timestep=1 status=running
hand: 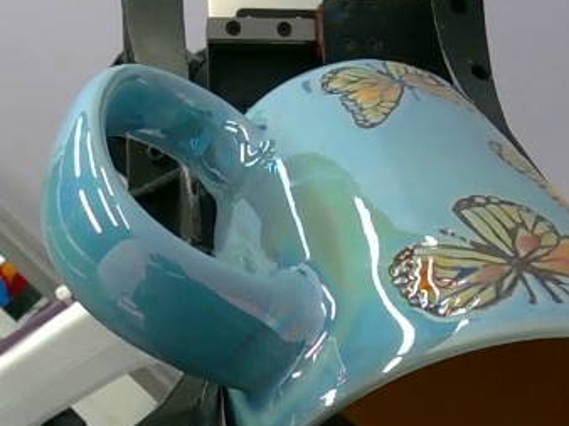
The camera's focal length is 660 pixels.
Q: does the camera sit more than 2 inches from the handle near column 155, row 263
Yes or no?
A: Yes.
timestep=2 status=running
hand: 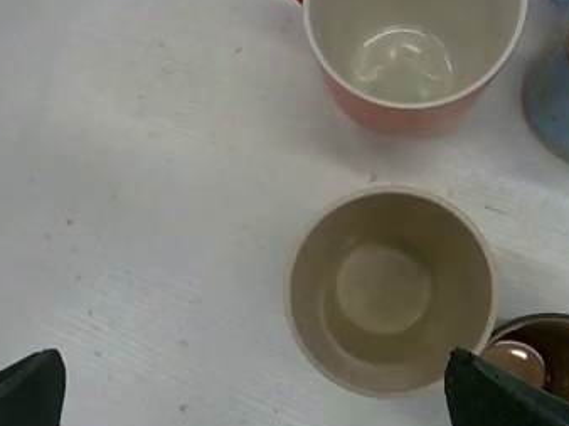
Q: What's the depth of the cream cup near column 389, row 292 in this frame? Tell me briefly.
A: Close to 13.4 inches.
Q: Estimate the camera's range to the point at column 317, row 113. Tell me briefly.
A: The camera is 14.1 inches from the point at column 317, row 113.
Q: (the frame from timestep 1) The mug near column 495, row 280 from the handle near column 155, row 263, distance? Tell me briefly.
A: About 2.0 inches, straight-line.
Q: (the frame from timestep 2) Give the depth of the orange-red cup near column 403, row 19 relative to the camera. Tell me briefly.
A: Somewhere near 13.7 inches.
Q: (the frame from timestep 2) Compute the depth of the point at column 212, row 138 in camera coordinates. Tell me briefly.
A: About 14.3 inches from the camera.
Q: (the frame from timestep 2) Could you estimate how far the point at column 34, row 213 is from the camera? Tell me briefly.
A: I'd estimate 14.7 inches.
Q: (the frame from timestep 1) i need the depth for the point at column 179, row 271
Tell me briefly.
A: Estimated at 3.8 inches.
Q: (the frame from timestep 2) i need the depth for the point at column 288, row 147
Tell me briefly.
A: I'd say 14.1 inches.
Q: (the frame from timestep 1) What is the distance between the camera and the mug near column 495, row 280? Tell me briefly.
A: 4.0 inches, roughly.
